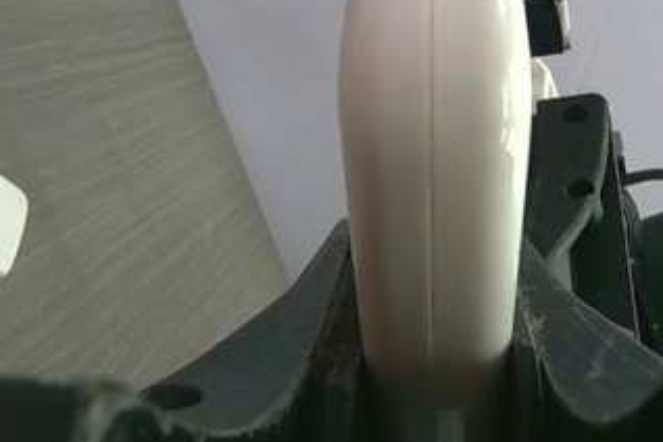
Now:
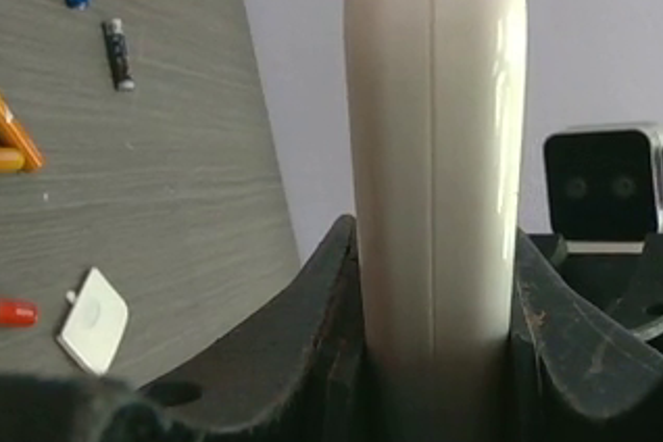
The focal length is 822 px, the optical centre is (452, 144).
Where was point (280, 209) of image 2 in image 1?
[193, 68]
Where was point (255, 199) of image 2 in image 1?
[162, 61]
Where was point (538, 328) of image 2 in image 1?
on the gripper
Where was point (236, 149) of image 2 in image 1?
[131, 11]
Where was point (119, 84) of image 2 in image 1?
out of view
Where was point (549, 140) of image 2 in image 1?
out of view
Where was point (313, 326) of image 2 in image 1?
on the gripper
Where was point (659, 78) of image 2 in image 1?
out of view
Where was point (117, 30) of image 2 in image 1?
out of view
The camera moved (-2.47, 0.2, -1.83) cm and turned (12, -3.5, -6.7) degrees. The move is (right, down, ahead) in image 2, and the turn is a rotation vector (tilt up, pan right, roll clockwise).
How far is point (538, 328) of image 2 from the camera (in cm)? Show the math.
In image 1: it moves with the camera, so can't triangulate
Depth ≈ 9.8 cm
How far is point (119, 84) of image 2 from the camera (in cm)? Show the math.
In image 1: out of view, so can't triangulate
Depth ≈ 47.0 cm
